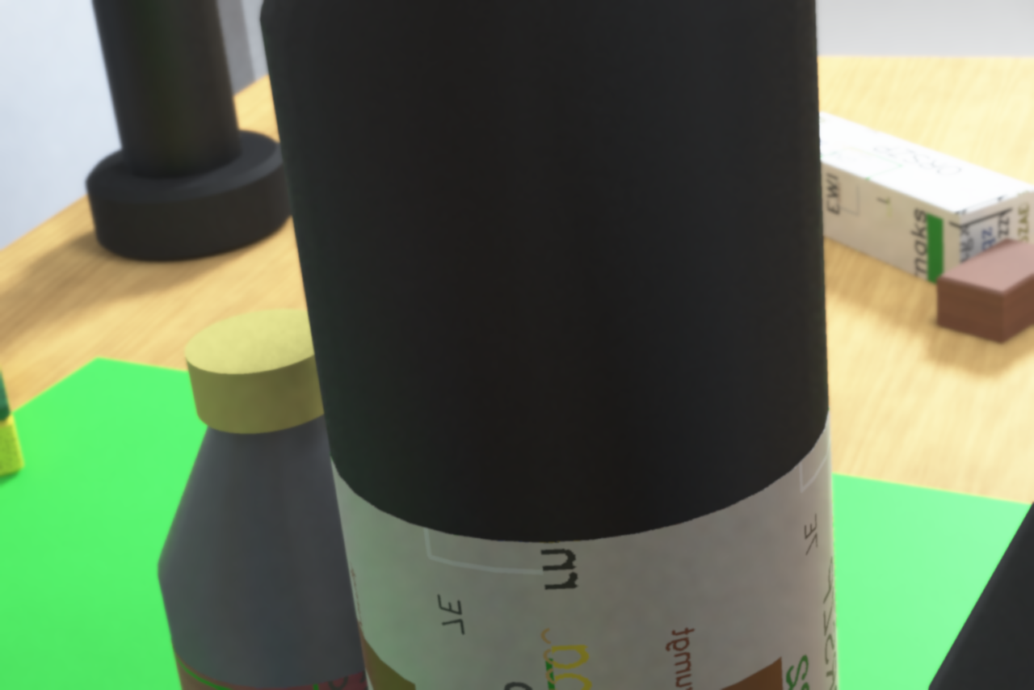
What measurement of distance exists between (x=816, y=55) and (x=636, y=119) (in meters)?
0.044

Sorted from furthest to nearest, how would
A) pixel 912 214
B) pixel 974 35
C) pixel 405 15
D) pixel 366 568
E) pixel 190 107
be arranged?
pixel 974 35, pixel 190 107, pixel 912 214, pixel 366 568, pixel 405 15

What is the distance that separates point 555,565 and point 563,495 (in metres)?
0.013

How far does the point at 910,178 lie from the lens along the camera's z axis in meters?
0.743

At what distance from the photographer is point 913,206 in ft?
2.389

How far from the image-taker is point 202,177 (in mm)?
837

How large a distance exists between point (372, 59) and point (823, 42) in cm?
337.4

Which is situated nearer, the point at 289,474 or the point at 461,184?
the point at 461,184

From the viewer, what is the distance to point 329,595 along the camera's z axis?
1.174 ft

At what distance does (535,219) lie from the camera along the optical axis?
0.260 m

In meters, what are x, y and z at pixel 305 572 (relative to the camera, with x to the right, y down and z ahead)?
(-0.041, 0.045, 0.357)

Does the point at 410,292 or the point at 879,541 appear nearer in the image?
the point at 410,292

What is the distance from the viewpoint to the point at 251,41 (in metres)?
2.358

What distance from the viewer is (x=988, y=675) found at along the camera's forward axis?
0.557 feet

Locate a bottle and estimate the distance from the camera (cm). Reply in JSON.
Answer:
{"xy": [259, 521], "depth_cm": 35.8}

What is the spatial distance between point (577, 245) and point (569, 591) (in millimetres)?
59

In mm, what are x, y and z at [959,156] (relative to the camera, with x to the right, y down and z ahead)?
(209, -89, 861)

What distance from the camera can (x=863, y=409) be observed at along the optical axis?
0.642 metres
